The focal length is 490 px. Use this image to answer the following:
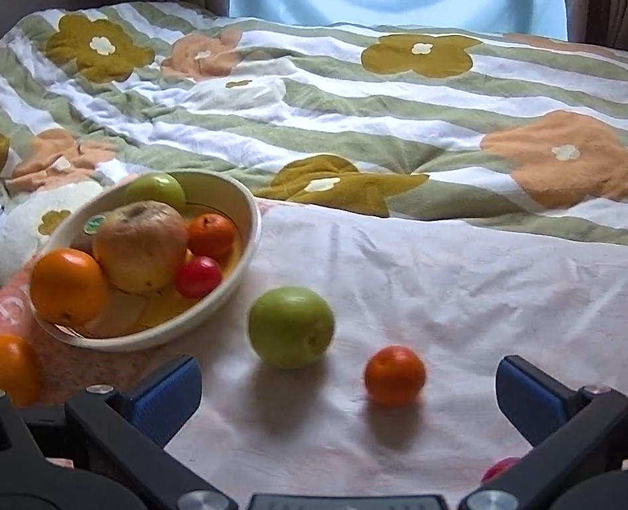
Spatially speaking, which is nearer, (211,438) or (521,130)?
(211,438)

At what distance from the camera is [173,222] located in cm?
34.7

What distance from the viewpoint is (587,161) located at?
2.339 feet

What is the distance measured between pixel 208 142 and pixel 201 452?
74.8cm

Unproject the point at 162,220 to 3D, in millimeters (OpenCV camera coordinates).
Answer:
(-109, -24, 342)

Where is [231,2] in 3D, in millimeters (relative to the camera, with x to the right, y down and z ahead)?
(-313, -917, 1617)

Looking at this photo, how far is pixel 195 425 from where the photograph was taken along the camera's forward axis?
29.0 cm

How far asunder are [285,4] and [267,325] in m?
1.56

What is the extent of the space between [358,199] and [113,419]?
2.120 feet

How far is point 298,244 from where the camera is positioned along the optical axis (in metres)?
0.40

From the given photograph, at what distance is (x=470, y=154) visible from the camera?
77.9cm

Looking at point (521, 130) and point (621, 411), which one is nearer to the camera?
point (621, 411)

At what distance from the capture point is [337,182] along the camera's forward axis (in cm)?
73.1

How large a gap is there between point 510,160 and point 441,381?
560 millimetres

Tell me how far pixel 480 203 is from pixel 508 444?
480 millimetres

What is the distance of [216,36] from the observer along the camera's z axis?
4.278ft

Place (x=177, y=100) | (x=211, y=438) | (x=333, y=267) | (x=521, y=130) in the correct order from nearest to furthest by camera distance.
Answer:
(x=211, y=438) → (x=333, y=267) → (x=521, y=130) → (x=177, y=100)

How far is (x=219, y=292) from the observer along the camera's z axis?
1.055ft

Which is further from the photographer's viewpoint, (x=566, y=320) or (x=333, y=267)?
(x=333, y=267)

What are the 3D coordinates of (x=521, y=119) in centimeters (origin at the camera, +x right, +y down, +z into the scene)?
(38.2, -25.2, 83.4)

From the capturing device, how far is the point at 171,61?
1.25 m

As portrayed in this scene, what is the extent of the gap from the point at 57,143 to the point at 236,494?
3.279 ft

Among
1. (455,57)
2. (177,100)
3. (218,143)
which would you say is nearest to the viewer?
(218,143)
